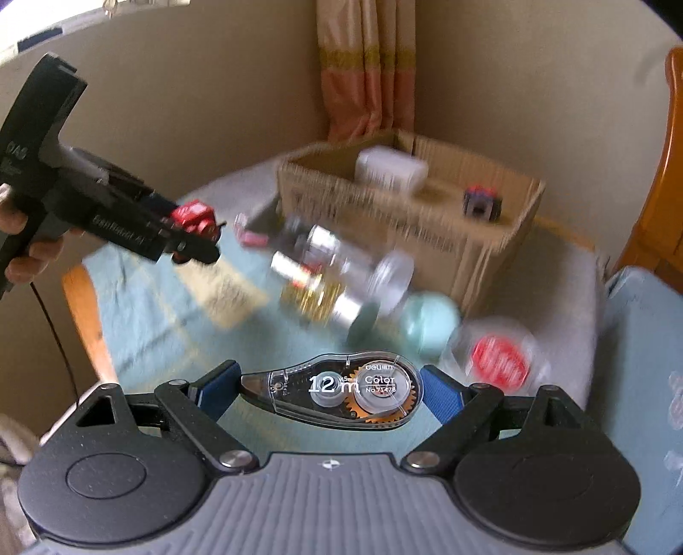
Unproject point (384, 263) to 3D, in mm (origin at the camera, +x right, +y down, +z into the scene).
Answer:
(43, -23, 248)

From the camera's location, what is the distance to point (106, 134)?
450 mm

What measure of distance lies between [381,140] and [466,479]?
481 millimetres

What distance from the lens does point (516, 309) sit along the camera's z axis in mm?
274

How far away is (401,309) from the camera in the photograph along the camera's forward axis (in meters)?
0.278

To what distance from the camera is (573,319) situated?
0.261 m

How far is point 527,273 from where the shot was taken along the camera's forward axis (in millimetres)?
313

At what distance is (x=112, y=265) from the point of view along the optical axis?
1.076 ft

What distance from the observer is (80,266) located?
1.109 ft

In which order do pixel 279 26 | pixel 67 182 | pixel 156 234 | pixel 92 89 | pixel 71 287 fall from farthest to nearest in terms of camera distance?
pixel 279 26 → pixel 92 89 → pixel 71 287 → pixel 156 234 → pixel 67 182

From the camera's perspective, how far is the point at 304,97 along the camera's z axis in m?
0.735

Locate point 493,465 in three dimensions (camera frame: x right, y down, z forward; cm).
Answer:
(3.2, 3.4, 5.0)

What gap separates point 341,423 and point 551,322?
0.259 metres

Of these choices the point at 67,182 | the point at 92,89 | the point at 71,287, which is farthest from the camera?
the point at 92,89

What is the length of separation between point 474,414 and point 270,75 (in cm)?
80.9

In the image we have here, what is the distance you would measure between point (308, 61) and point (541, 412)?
883 mm

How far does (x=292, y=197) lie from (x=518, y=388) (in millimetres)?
283

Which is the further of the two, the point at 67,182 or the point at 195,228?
the point at 195,228

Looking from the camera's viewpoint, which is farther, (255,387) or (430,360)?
(430,360)

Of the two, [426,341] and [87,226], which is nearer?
[87,226]

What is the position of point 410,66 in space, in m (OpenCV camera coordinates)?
(0.207, -0.584, 0.653)

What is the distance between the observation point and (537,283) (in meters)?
0.302

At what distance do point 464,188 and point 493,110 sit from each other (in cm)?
55.5
